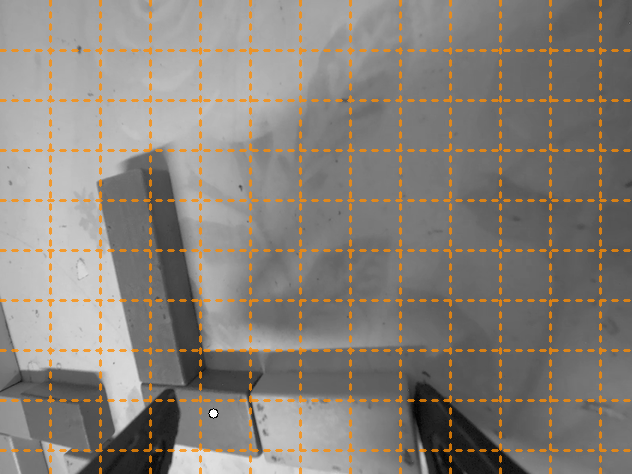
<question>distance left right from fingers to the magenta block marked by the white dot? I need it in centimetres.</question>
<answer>left by 3.2</answer>
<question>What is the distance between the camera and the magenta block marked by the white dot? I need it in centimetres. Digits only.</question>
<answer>11.4</answer>
